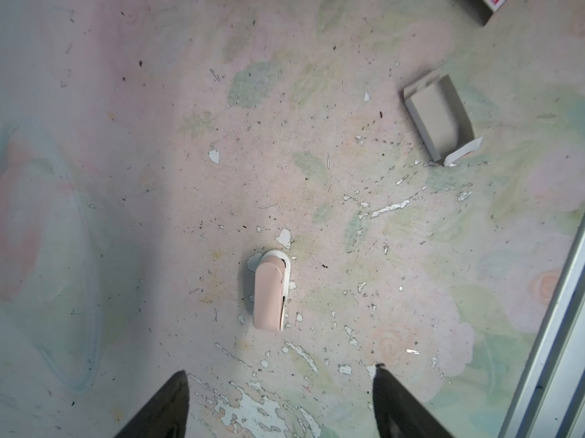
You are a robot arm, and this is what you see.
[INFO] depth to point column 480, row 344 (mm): 219
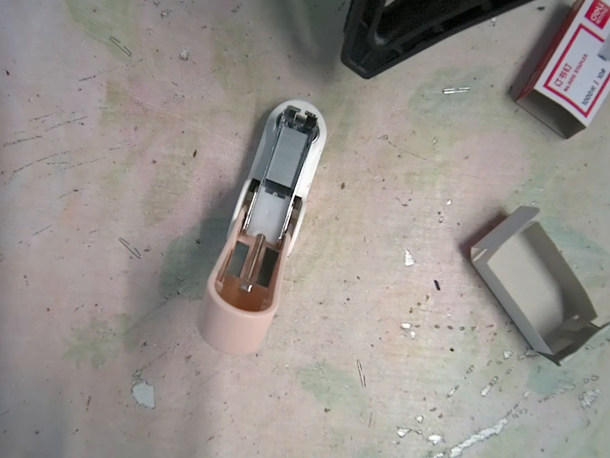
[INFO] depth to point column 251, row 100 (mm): 178
